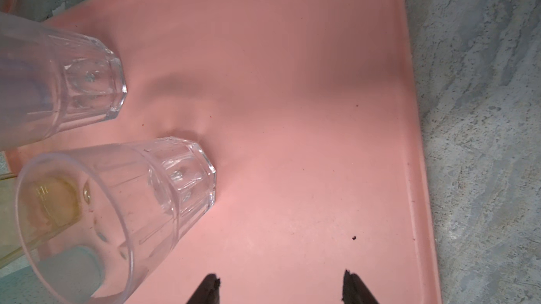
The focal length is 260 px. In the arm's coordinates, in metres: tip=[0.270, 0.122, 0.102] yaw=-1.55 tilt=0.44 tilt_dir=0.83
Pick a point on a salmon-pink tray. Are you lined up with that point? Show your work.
Salmon-pink tray: at (257, 35)
Spot straight below the gripper: (319, 193)
Error right in the picture ≈ -0.043 m
Error up in the picture ≈ 0.100 m
Picture right, in the arm's axes = (cos(yaw), sin(yaw)) = (cos(-1.55), sin(-1.55)) = (0.021, -1.000)
Picture up, in the arm's axes = (-sin(yaw), cos(yaw)) = (1.000, 0.021)
Move = error right × picture right + error up × picture up = -0.043 × (0.021, -1.000) + 0.100 × (1.000, 0.021) = (0.099, 0.045) m
Goal = tip + move = (0.270, 0.122) + (0.099, 0.045) = (0.369, 0.167) m
Distance to move = √(0.099² + 0.045²) = 0.109 m
Lined up (within 0.02 m)? 0.109 ≥ 0.02, so no
